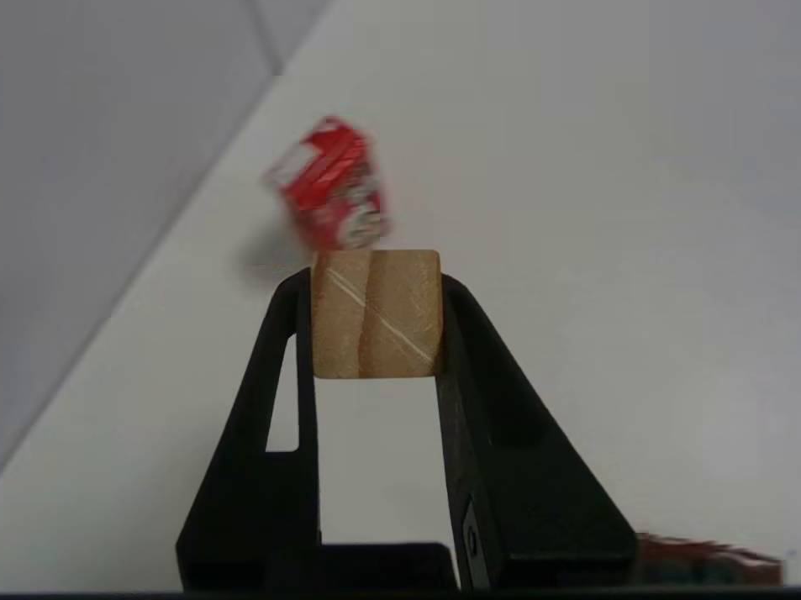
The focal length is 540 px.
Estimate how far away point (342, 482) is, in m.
0.29
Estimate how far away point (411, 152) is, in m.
0.35
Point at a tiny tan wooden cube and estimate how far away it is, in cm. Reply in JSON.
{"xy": [376, 287], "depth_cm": 9.1}
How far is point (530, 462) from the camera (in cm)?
6.7
